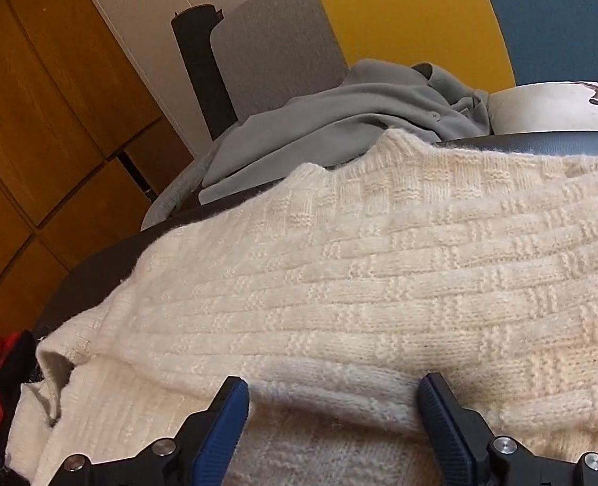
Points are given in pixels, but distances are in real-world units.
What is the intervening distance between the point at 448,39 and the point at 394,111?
0.273 m

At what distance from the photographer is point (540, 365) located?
0.080m

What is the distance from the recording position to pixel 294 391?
12.4 centimetres

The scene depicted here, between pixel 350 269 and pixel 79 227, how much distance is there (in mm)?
1118

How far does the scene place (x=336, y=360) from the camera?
0.128m

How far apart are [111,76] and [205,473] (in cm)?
152.9

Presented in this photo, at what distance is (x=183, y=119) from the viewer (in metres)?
1.357

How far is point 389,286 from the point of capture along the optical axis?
0.477ft

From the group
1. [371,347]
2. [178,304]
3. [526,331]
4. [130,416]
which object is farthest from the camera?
[178,304]

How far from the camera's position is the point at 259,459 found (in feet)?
0.369

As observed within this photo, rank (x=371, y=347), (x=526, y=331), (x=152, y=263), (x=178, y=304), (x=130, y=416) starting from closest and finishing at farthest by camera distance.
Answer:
1. (x=526, y=331)
2. (x=371, y=347)
3. (x=130, y=416)
4. (x=178, y=304)
5. (x=152, y=263)

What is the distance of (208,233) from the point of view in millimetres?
301

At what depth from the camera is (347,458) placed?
0.097 m

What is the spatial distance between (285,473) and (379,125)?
21.52 inches

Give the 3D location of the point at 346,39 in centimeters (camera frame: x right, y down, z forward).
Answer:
(9.8, -49.6, 67.4)

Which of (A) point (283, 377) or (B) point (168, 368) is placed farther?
(B) point (168, 368)

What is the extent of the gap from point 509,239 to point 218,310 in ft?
0.559

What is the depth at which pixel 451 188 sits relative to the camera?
0.180 meters

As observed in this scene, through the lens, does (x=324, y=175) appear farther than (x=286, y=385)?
Yes

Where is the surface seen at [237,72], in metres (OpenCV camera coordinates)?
(-0.189, -0.508, 0.863)

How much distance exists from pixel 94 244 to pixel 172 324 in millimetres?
1004

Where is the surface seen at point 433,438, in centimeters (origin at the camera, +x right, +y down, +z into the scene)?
(4.0, 5.9, 8.0)

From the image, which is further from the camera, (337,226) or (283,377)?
(337,226)
